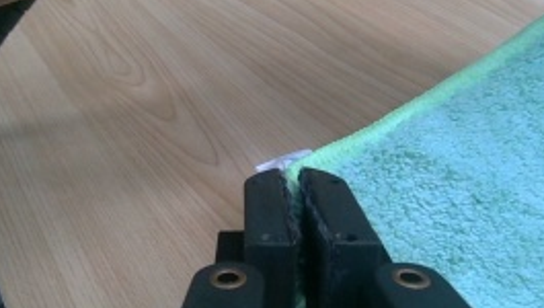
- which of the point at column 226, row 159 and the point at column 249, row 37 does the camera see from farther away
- the point at column 249, row 37
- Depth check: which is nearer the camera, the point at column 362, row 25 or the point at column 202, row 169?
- the point at column 202, row 169
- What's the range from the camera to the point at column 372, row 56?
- 26.3 cm
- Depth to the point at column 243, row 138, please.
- 21.6 cm
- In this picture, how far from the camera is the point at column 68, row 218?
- 18.4 cm
